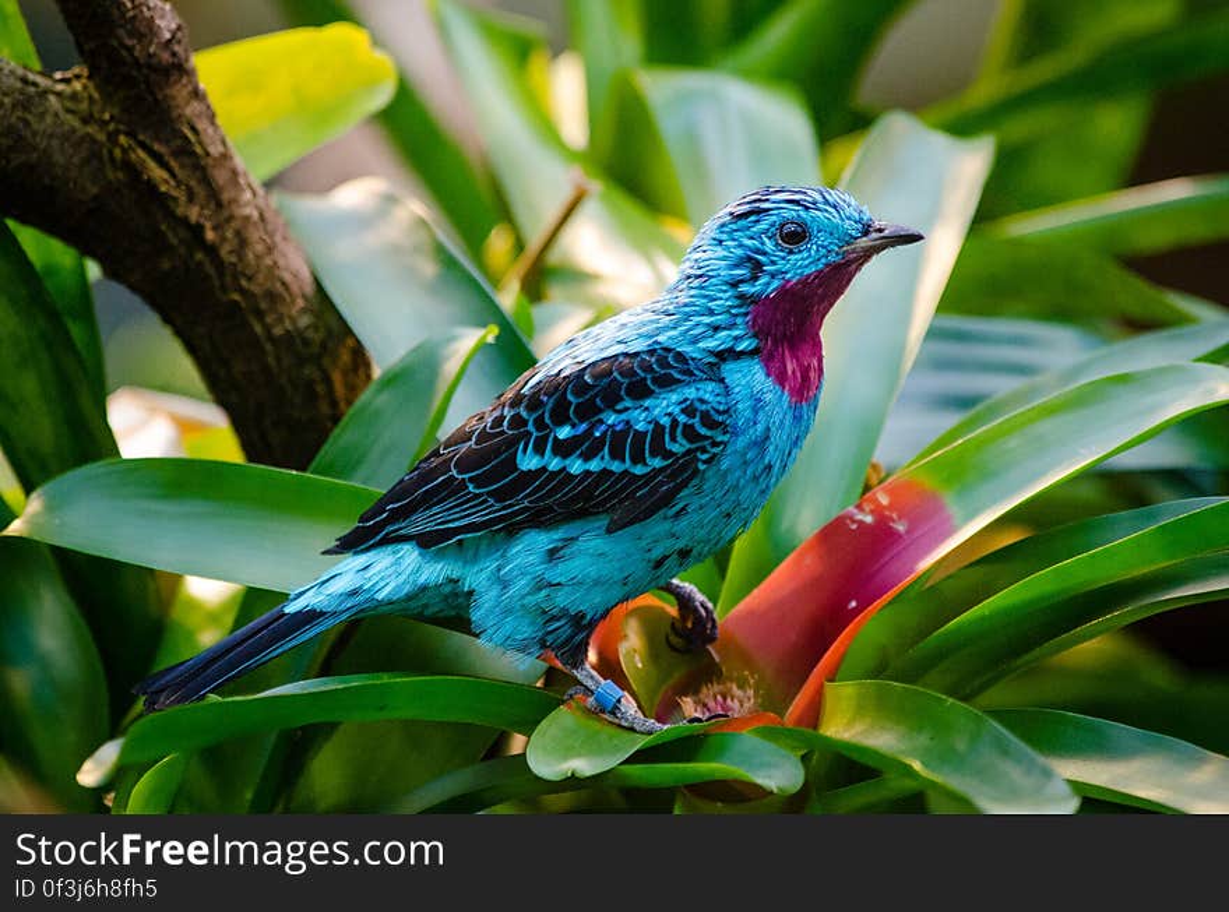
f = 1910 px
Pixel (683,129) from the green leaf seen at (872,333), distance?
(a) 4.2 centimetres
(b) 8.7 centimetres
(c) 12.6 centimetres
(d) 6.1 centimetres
(c)
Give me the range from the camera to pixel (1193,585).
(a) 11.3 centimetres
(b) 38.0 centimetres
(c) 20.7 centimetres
(b)
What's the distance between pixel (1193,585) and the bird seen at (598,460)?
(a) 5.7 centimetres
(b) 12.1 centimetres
(b)
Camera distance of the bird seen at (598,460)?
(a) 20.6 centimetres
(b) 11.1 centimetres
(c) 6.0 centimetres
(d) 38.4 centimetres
(d)
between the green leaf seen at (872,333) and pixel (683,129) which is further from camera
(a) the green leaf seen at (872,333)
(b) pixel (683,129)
(b)
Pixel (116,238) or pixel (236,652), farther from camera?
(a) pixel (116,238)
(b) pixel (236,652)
(a)
